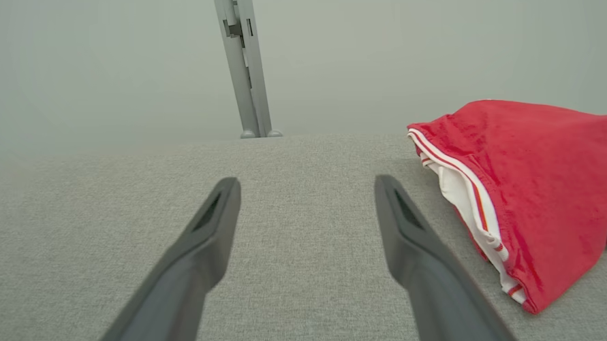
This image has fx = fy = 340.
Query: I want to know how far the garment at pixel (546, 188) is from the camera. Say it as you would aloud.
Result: twenty-seven centimetres
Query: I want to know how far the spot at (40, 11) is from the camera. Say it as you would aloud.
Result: seventy-two centimetres
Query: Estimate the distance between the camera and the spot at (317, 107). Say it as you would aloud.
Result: seventy-nine centimetres
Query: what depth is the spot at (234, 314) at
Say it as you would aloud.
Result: twenty-five centimetres
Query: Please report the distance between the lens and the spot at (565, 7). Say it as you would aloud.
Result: sixty-five centimetres
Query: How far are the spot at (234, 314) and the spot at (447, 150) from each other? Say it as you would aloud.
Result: twenty-four centimetres
